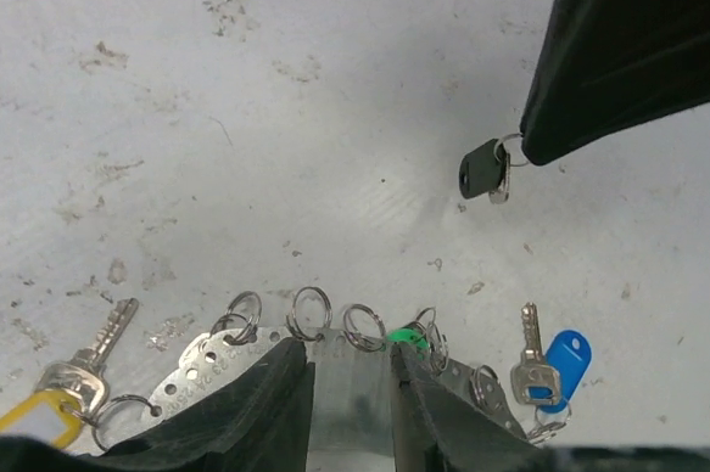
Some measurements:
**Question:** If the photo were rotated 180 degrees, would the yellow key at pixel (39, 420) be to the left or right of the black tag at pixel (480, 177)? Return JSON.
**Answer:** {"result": "right"}

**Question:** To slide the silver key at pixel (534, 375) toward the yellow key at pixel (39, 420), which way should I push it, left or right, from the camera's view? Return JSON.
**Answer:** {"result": "left"}

